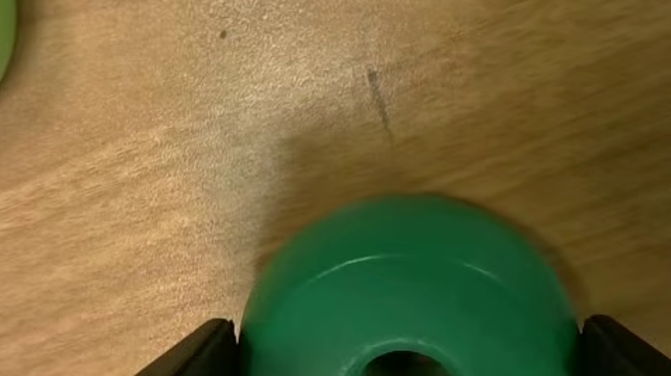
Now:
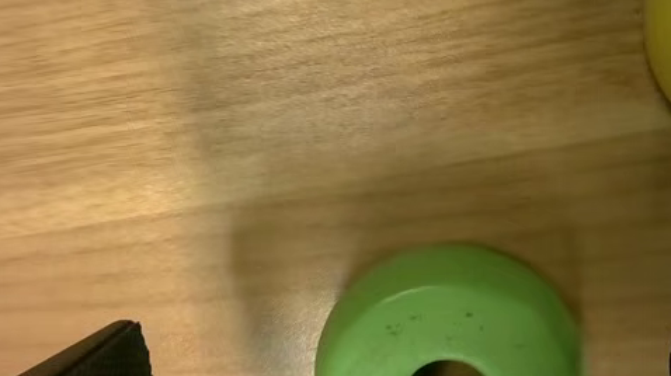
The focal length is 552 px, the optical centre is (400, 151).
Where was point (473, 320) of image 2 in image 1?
out of view
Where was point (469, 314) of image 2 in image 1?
out of view
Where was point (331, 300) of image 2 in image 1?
out of view
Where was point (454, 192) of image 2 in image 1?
out of view
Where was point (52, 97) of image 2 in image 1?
out of view
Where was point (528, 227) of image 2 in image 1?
out of view
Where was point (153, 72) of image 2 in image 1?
out of view
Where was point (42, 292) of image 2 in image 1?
out of view
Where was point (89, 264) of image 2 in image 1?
out of view
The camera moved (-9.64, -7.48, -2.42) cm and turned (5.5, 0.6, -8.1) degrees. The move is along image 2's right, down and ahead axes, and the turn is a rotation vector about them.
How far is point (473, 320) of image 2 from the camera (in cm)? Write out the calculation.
Match in image 1: out of view, so can't triangulate
Estimated depth ≈ 9.6 cm
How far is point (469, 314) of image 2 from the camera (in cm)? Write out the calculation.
Match in image 1: out of view, so can't triangulate
Estimated depth ≈ 9.6 cm
